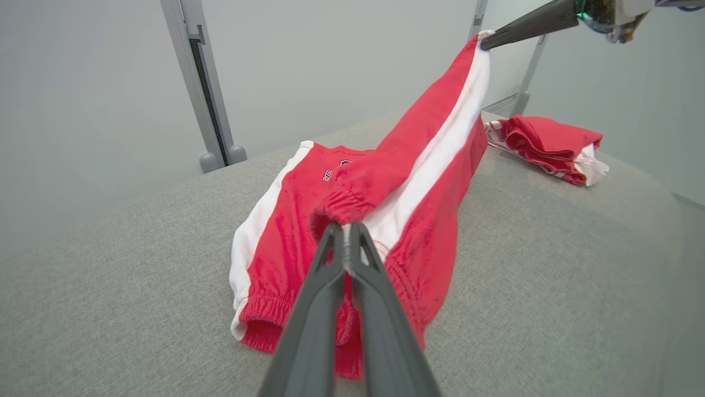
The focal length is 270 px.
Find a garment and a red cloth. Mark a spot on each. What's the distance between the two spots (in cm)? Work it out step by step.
Garment: pixel (392, 186), depth ≈ 13.8 cm
Red cloth: pixel (549, 142), depth ≈ 36.6 cm
Difference in the image plane ≈ 26.6 cm
Depth difference = 36.6 - 13.8 = 22.8 cm
Distance = √(difference in the image plane² + depth difference²) = √(26.6² + 22.8²) = 35.0 cm
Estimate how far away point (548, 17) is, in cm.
22.7
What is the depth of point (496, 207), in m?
0.306
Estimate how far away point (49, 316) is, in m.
0.195
